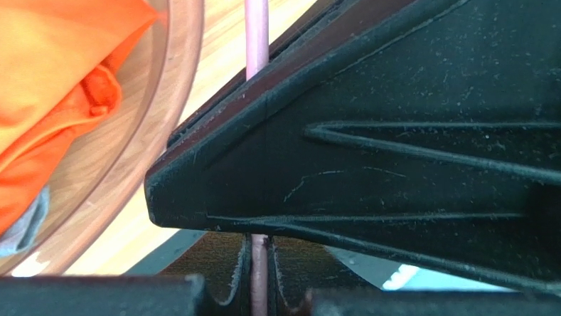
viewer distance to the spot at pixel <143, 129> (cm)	26.9
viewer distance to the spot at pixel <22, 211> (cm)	27.7
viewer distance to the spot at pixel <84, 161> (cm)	34.8
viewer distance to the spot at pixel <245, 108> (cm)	8.0
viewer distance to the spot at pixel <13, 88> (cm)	24.3
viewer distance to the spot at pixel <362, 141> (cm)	8.1
